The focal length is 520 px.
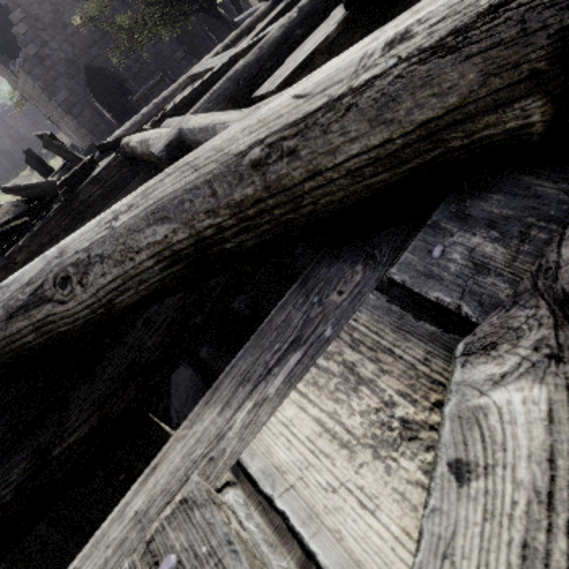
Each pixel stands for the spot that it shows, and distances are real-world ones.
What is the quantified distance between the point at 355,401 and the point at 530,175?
0.62 meters

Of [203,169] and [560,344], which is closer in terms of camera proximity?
[560,344]

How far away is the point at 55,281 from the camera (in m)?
2.15

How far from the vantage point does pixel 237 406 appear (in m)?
1.31

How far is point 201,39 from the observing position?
78.9 feet

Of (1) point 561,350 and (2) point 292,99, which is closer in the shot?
(1) point 561,350

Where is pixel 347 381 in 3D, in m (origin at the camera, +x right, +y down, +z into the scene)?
(0.13, 0.19, 1.11)

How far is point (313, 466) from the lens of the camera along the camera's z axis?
41.0 inches

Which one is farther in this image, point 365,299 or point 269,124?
point 269,124

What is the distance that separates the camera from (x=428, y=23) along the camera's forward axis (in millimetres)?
1056

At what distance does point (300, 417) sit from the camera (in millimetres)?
1123

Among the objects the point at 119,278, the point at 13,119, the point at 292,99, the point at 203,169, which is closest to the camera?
the point at 292,99

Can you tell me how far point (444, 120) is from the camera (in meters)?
1.07

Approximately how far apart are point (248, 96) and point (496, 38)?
4526mm

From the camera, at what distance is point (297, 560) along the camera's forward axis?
37.7 inches

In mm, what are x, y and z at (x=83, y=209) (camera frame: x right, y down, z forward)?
(-2692, -1024, 6847)

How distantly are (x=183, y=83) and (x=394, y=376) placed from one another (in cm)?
908

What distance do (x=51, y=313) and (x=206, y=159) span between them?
115cm

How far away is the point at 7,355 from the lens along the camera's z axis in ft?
8.87

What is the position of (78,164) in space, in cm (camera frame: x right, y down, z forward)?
(-311, -183, 761)

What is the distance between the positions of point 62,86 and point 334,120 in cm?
2304

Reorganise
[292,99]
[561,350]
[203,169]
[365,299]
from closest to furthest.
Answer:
[561,350]
[365,299]
[292,99]
[203,169]

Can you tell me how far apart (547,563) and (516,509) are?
67 mm
